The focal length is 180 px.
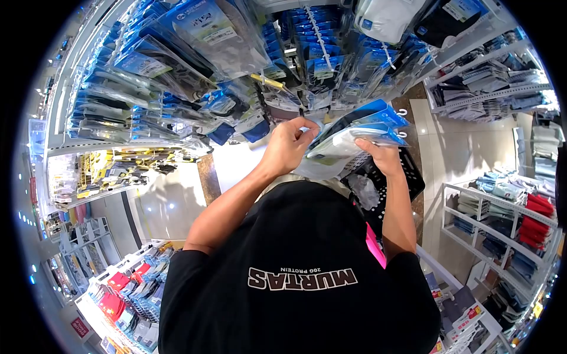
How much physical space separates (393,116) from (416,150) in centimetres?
153.7

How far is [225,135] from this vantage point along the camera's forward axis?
2.648 feet

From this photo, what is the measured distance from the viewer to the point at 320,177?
1.553 feet

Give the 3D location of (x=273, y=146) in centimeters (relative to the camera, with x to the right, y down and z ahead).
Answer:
(-3.7, -7.2, 30.0)

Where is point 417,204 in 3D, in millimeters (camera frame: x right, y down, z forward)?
(1220, 157, 1495)

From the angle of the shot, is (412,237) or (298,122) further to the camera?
(412,237)

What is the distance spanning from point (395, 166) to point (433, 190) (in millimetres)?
1686

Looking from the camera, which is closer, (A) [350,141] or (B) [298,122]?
(B) [298,122]

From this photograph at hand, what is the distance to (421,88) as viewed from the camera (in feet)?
4.270

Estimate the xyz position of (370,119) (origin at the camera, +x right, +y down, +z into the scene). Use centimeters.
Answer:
(13.4, -12.5, 28.6)

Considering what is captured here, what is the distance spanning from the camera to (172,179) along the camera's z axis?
1756 mm

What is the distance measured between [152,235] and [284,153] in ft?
9.877

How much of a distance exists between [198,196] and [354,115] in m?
1.834

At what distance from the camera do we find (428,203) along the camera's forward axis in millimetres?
1512

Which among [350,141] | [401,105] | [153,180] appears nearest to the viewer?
[350,141]

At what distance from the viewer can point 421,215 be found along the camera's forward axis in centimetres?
156.4

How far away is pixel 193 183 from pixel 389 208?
184.1 centimetres

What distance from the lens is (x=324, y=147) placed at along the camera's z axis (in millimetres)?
384

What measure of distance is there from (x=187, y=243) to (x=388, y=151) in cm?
44.9

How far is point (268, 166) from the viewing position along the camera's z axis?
29.7 centimetres

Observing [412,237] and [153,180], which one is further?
[153,180]

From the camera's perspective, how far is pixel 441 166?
1.429 metres

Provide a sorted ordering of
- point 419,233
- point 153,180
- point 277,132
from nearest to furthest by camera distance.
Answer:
1. point 277,132
2. point 419,233
3. point 153,180
